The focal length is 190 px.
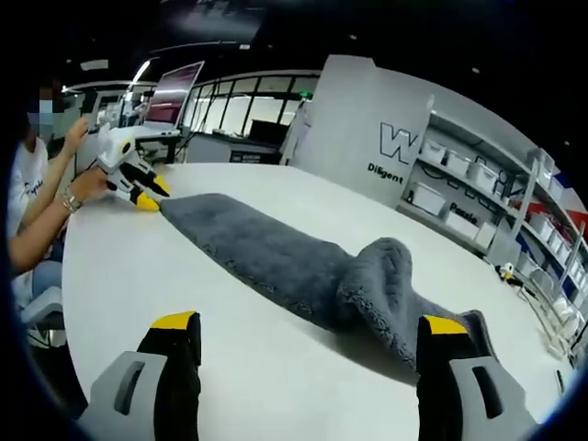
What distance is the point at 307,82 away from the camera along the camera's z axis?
3.10 m

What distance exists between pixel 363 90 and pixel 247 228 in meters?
2.88

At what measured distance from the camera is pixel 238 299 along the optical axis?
7.53 inches

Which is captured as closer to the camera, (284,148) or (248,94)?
(284,148)

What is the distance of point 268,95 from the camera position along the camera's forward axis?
11.754 feet

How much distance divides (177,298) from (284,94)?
4378mm

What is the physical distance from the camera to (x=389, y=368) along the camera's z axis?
0.15 m

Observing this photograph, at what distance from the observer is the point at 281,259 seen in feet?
0.89

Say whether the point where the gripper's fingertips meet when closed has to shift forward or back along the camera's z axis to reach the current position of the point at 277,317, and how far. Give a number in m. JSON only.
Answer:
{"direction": "forward", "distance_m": 0.059}

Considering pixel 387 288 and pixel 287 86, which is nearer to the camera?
pixel 387 288

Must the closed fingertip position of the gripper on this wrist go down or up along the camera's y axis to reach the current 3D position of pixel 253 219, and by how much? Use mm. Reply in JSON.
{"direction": "up", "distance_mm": 73}

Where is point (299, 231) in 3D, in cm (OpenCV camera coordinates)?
(-0.9, 0.6, 37.4)

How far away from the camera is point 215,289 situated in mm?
191

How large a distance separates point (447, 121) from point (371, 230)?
2.00 metres

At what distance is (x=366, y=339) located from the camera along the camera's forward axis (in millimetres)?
187

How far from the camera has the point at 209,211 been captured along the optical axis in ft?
1.08

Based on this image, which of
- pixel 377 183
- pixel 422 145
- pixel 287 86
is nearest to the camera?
pixel 422 145

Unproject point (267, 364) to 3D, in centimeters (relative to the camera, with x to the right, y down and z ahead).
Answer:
(-3.1, 11.6, 13.4)

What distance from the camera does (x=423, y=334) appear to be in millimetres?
79

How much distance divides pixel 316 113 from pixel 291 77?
1.72m

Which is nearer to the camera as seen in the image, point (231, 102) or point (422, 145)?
point (422, 145)

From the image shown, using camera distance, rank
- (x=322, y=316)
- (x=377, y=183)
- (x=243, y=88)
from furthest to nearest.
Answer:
(x=243, y=88) > (x=377, y=183) > (x=322, y=316)

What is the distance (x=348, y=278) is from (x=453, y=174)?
212.8 cm

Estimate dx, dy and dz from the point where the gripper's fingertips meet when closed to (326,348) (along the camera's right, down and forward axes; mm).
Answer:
(10, 64, 38)

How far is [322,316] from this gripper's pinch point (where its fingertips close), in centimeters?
8.3

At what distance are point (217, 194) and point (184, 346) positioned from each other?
1.352 feet

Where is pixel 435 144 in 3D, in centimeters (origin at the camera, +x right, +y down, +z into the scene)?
(144.2, -93.0, 165.0)
